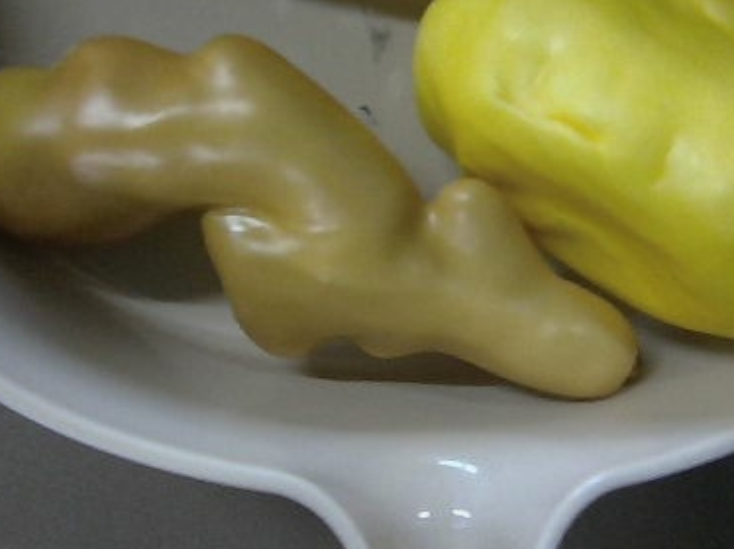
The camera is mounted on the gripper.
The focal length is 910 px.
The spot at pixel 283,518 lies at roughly 20.4cm from the camera.
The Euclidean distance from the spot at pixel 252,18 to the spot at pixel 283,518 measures 11.0cm.
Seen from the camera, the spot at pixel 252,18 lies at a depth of 19.9cm.
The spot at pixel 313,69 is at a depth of 20.0cm.
